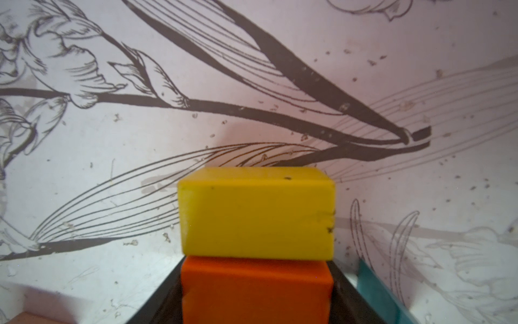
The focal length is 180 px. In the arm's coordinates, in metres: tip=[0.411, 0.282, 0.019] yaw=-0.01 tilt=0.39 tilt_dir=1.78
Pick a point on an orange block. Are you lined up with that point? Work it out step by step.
Orange block: at (256, 289)
Going straight down, the gripper lands at: (255, 262)
Error right in the picture ≈ 0.003 m
Error up in the picture ≈ 0.006 m (measured parallel to the ground, though from here the point appears below the landing spot)
Picture right, in the arm's axes = (cos(yaw), sin(yaw)) = (cos(-0.01), sin(-0.01)) = (1.000, -0.010)
Picture up, in the arm's axes = (-sin(yaw), cos(yaw)) = (0.010, 1.000)
Move = error right * picture right + error up * picture up = 0.003 * (1.000, -0.010) + 0.006 * (0.010, 1.000) = (0.003, 0.006) m
Goal = tip + move = (0.411, 0.282) + (0.003, 0.006) = (0.414, 0.288) m
Distance to move = sqrt(0.003^2 + 0.006^2) = 0.007 m
Lined up (within 0.02 m)? 0.007 < 0.02, so yes
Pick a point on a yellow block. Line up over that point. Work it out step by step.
Yellow block: at (256, 213)
Going straight down, the gripper lands at: (255, 262)
Error right in the picture ≈ 0.003 m
Error up in the picture ≈ 0.033 m
Picture right, in the arm's axes = (cos(yaw), sin(yaw)) = (cos(-0.01), sin(-0.01)) = (1.000, -0.010)
Picture up, in the arm's axes = (-sin(yaw), cos(yaw)) = (0.010, 1.000)
Move = error right * picture right + error up * picture up = 0.003 * (1.000, -0.010) + 0.033 * (0.010, 1.000) = (0.003, 0.033) m
Goal = tip + move = (0.411, 0.282) + (0.003, 0.033) = (0.414, 0.315) m
Distance to move = sqrt(0.003^2 + 0.033^2) = 0.033 m
Lined up already (within 0.02 m)? 0.033 >= 0.02, so no
